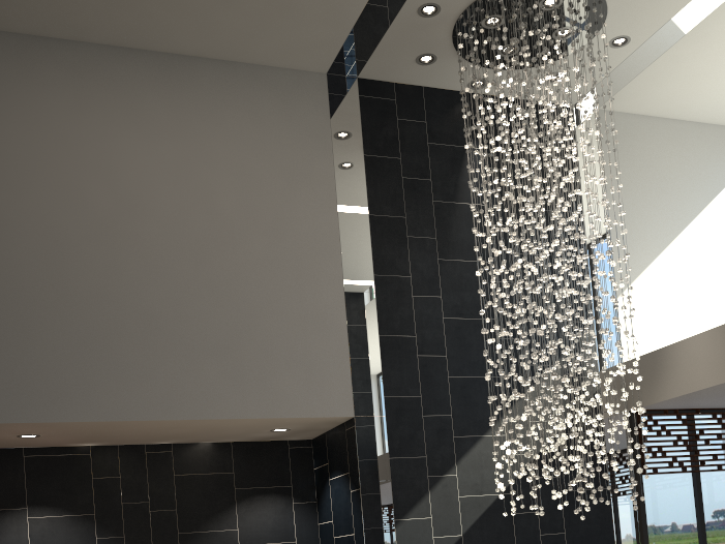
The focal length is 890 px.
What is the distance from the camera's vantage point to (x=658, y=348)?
926cm

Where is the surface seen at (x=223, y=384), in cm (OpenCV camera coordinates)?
(-117, 92, 755)

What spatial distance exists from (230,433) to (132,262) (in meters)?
1.76

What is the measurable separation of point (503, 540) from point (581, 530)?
0.88m

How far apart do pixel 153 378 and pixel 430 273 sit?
2.77 meters

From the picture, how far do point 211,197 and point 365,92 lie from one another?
185cm

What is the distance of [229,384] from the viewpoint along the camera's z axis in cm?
756

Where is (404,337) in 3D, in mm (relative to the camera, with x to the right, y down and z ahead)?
(386, 589, 8275)

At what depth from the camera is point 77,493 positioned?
8.05 meters

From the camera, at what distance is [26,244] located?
7375mm

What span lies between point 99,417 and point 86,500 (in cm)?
141

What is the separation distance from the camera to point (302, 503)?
874 cm

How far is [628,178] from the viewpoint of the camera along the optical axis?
976 cm

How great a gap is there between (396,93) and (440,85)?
453 millimetres

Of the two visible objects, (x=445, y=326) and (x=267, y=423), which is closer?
(x=267, y=423)

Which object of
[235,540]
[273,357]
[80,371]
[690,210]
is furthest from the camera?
[690,210]

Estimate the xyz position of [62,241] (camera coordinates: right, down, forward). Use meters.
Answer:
(-2.39, -0.22, 7.48)

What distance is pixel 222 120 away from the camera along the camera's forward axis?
328 inches

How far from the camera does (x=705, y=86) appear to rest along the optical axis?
31.5 ft

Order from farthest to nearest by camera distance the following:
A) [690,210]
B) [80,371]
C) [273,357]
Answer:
[690,210], [273,357], [80,371]

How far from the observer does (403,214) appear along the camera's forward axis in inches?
341

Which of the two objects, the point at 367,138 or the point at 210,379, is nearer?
the point at 210,379
